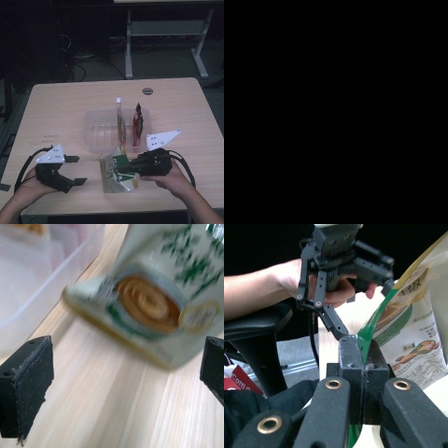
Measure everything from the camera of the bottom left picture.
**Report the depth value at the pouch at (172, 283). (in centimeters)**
13.8 centimeters

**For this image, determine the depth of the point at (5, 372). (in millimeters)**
66 millimeters

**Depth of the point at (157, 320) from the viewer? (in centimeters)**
15.4 centimeters

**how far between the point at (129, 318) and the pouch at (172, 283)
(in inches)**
1.6 inches

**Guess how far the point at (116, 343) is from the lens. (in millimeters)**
215 millimeters

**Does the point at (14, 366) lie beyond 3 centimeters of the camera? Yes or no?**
yes

